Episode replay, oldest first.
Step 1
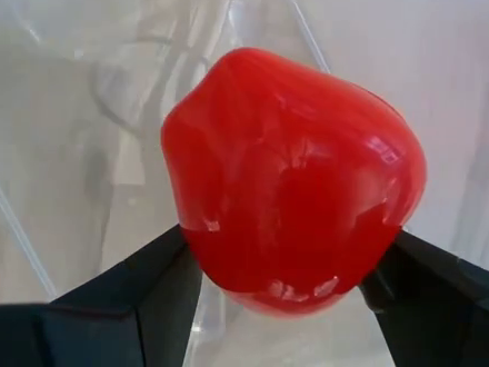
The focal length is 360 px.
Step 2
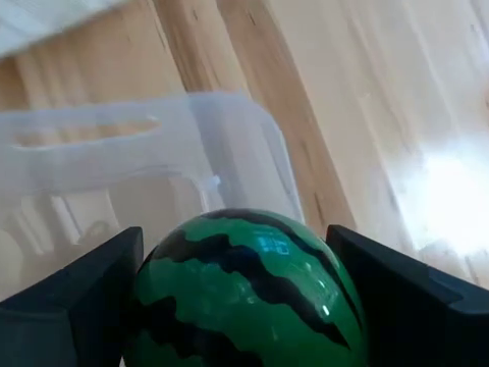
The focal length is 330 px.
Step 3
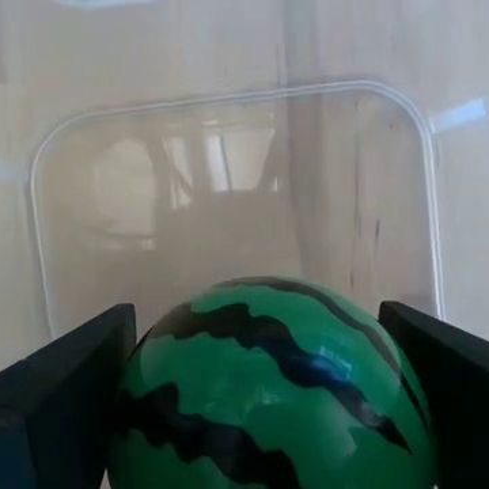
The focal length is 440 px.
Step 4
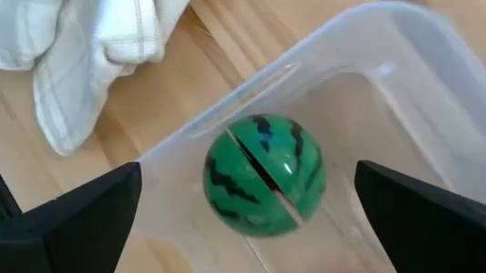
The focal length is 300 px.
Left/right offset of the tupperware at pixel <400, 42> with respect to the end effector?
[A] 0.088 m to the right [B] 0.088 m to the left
A

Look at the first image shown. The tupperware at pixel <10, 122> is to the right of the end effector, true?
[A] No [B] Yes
A

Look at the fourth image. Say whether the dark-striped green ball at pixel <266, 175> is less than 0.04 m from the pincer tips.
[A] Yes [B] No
A

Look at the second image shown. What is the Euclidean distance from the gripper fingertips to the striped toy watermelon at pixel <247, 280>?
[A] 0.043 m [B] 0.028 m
A

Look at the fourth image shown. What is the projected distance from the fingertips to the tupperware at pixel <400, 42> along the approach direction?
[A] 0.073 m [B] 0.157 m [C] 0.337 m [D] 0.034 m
A

